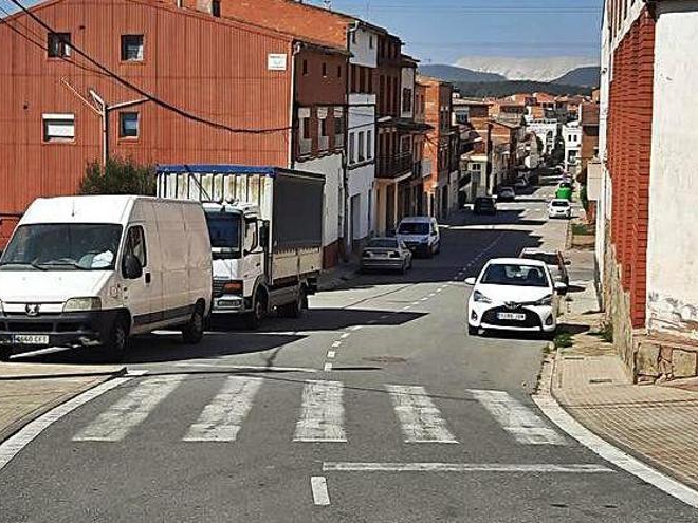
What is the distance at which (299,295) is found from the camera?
2959cm

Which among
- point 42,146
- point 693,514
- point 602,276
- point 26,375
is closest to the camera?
point 693,514

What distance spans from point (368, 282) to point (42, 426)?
35715 mm

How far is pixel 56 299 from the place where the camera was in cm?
1749

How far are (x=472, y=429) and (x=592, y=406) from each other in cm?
254

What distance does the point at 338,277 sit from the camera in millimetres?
49455

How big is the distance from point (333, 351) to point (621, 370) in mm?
5489

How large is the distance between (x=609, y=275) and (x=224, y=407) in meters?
16.5

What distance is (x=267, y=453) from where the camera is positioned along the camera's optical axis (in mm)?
10787

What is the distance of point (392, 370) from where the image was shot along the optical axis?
19.2 m

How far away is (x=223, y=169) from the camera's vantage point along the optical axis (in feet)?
85.6

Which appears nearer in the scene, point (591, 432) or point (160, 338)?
point (591, 432)

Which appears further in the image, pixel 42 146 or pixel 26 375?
pixel 42 146

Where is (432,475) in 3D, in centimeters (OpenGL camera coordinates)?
(64, -167, -996)

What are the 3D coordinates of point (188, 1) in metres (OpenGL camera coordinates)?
(-6.70, 10.88, -53.33)

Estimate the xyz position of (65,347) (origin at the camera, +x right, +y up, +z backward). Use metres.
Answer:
(-3.96, -1.20, -17.75)

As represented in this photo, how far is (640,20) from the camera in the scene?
61.8 feet

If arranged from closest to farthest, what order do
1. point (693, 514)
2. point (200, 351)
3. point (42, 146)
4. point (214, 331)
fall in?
point (693, 514) < point (200, 351) < point (214, 331) < point (42, 146)

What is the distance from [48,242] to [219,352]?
3722 mm

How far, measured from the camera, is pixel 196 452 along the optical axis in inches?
425

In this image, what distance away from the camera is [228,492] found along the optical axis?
918 cm

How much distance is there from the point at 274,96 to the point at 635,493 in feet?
119

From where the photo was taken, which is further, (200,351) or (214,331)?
(214,331)
